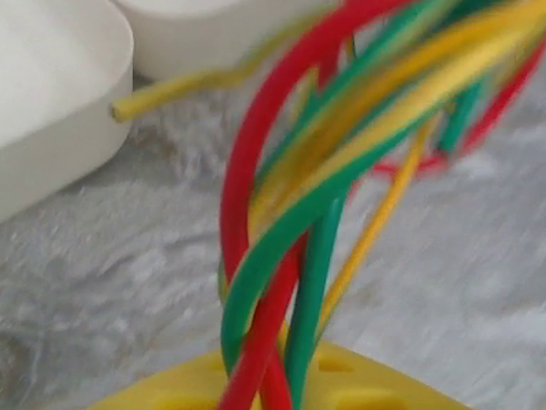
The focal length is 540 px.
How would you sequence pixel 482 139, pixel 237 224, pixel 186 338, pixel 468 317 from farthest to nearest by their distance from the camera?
pixel 482 139 → pixel 468 317 → pixel 186 338 → pixel 237 224

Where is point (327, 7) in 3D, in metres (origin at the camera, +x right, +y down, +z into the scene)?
(0.042, -0.152, 0.404)

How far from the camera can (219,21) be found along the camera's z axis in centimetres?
32.5

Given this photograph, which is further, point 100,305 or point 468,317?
point 468,317

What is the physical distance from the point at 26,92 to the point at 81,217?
0.105 m

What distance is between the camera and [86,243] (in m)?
0.313

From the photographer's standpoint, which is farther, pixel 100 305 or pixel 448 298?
pixel 448 298

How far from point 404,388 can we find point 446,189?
308 millimetres

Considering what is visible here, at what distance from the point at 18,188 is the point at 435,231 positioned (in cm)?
25.0

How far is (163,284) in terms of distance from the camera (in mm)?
307

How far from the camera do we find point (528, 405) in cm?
29.9

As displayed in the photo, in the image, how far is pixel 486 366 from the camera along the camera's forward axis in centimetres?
30.6

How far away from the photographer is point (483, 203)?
0.362m

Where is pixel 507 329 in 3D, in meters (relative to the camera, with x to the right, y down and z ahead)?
(0.137, 0.073, 0.319)

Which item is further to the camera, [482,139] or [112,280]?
[482,139]

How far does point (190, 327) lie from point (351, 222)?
118 mm

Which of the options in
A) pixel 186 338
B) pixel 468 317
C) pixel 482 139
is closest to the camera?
pixel 186 338

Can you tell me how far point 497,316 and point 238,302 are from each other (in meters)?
0.297

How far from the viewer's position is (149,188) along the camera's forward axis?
1.104 feet

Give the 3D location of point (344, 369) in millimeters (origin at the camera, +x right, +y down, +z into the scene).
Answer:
(11, 25, 83)

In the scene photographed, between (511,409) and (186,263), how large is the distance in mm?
195

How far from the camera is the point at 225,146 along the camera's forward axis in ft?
1.180

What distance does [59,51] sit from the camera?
0.375 metres
